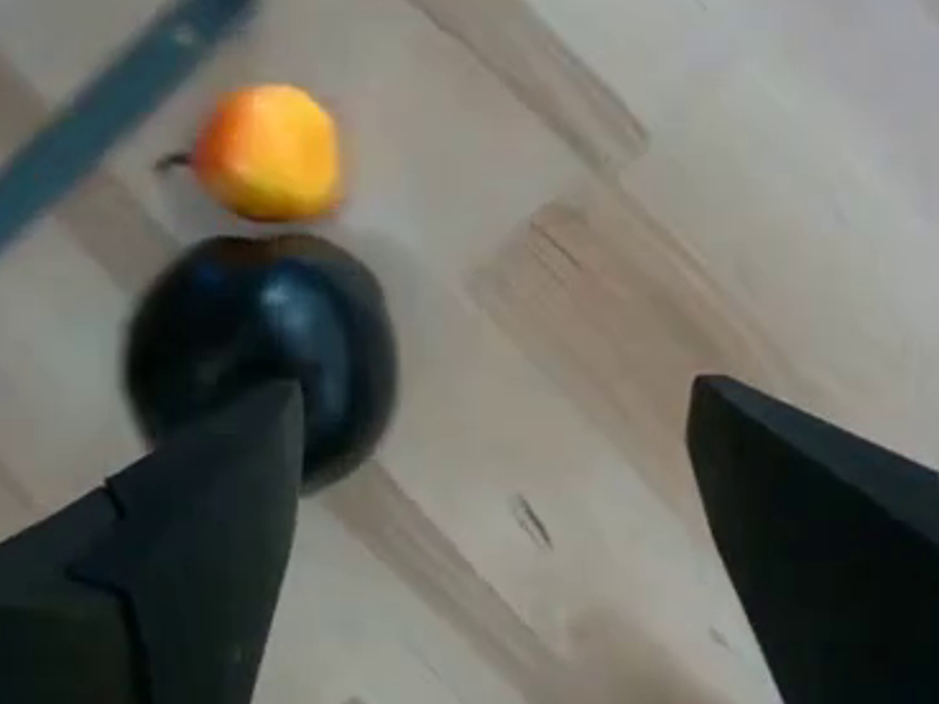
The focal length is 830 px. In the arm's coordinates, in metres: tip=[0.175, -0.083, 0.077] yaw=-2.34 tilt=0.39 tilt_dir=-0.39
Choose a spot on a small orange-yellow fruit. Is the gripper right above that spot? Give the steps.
Small orange-yellow fruit: pixel (266, 151)
Spot straight below the gripper: (539, 363)
Offset right in the image ~ -0.057 m
Offset up in the image ~ 0.047 m
Image right, in the arm's axes = (cos(yaw), sin(yaw)) = (cos(-2.34), sin(-2.34)) = (-0.696, -0.718)
Image up, in the arm's axes = (-sin(yaw), cos(yaw)) = (0.718, -0.696)
Move = offset right * image right + offset up * image up = -0.057 * (-0.696, -0.718) + 0.047 * (0.718, -0.696) = (0.073, 0.008) m
New position = tip + move = (0.175, -0.083) + (0.073, 0.008) = (0.248, -0.075) m
Length of the move = sqrt(0.073**2 + 0.008**2) = 0.073 m
Lined up (within 0.02 m)? 0.073 >= 0.02, so no
